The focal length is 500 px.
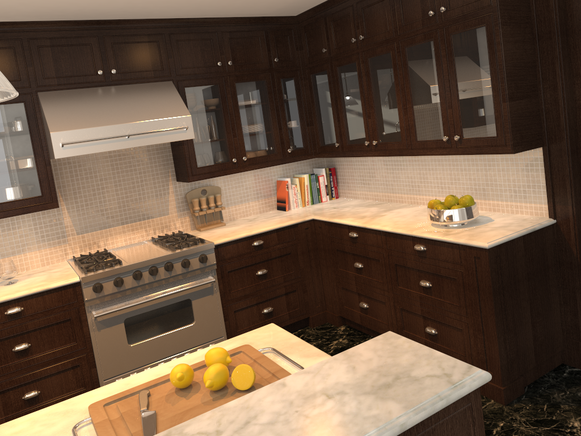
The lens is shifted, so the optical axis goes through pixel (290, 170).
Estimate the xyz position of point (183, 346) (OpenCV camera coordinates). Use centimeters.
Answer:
(-76, 125, 355)

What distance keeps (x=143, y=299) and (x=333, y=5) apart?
2.59 meters

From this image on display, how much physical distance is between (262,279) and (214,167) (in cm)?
96

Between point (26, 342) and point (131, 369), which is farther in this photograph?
point (131, 369)

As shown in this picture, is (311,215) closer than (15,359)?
No

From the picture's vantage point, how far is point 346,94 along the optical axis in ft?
13.0

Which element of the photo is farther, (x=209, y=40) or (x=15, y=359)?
(x=209, y=40)

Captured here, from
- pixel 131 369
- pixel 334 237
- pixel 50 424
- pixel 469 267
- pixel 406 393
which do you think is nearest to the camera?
pixel 406 393

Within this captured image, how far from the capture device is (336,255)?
3936 millimetres

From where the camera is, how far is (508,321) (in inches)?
109

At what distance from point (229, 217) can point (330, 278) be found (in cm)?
103

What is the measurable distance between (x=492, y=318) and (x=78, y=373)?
2563 millimetres

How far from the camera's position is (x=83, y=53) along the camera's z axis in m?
3.50

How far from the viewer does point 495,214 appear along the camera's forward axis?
3264mm

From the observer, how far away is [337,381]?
3.75 ft

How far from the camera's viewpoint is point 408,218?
3.49 m

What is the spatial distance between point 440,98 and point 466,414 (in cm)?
236

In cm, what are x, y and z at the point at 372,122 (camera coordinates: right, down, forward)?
(62, -36, 376)

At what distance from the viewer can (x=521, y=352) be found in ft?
9.29

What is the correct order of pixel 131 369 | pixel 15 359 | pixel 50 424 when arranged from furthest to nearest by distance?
pixel 131 369 → pixel 15 359 → pixel 50 424

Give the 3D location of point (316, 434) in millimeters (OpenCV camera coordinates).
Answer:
(51, 507, 966)

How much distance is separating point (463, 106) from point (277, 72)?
1.77 metres

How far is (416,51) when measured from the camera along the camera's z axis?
3.27m
